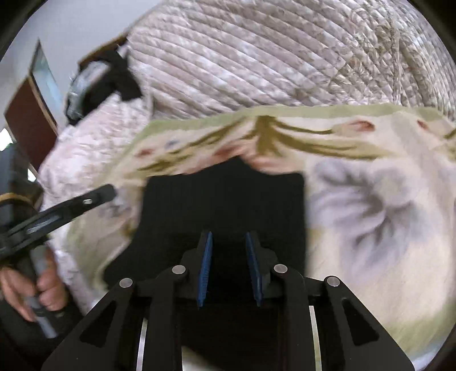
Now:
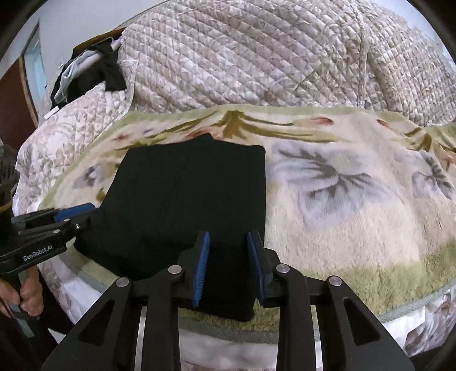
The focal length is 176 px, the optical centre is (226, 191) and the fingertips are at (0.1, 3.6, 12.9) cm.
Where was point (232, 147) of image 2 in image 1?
[267, 178]
